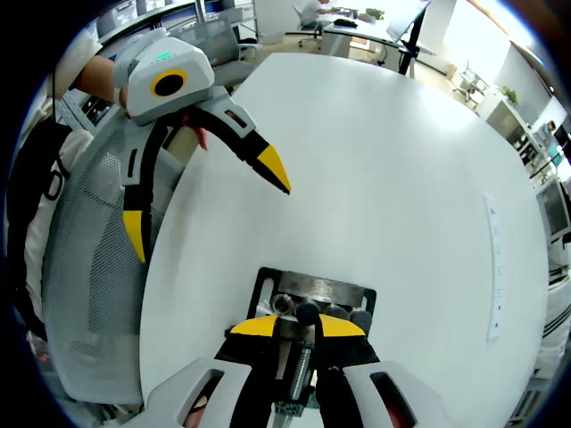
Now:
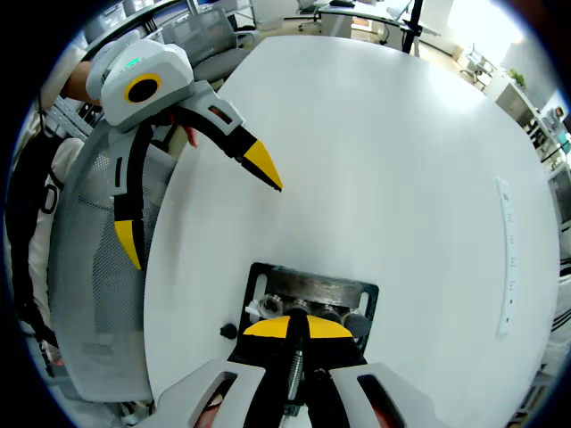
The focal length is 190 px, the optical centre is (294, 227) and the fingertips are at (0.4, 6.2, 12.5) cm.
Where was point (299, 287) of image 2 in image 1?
[308, 288]
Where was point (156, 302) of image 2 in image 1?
[156, 304]
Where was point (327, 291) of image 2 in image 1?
[333, 291]
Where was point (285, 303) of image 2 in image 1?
[295, 302]
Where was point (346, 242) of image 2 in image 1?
[346, 249]
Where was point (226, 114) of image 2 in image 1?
[241, 119]
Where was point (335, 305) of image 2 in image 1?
[340, 304]
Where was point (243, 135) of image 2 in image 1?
[256, 140]
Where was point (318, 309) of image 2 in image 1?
[326, 308]
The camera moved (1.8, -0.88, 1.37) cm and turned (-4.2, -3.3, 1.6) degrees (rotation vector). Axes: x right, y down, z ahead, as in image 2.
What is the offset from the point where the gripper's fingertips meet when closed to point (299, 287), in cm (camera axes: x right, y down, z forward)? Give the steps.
In image 1: (308, 288)
Lens distortion: small
Corrected for the turn = (308, 288) rotated by (4.2, 3.3, -1.6) degrees = (320, 273)
Shift in x = 320 - 299 = 21 px
Pixels from centre = 320 - 294 = 26 px
Depth = (focal length × move right - pixels from centre × move ahead) / shift = (190 × 1.8 - 26 × 1.37) / 21 = (342 - 35.62) / 21 = 306.38 / 21 = 14.6 cm
Right of the camera ≈ 0.4 cm
Down from the camera ≈ 4.8 cm
From the fingertips = (right, down, depth) - fingertips = (0.4, 4.8, 14.6) - (0.4, 6.2, 12.5) = (0.0, -1.4, 2.1) cm
Would the fingertips close on that exact spot? no
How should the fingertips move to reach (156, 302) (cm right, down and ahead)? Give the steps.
In image 1: (156, 304)
Lens distortion: too large to triangulate
Depth by eye ≈ 19.6 cm
Right of the camera ≈ -19.1 cm
Down from the camera ≈ 10.4 cm
From the fingertips = (right, down, depth) - fingertips = (-19.1, 10.4, 19.6) - (0.4, 6.2, 12.5) = (-19.5, 4.2, 7.1) cm
Would the fingertips close on that exact spot? no
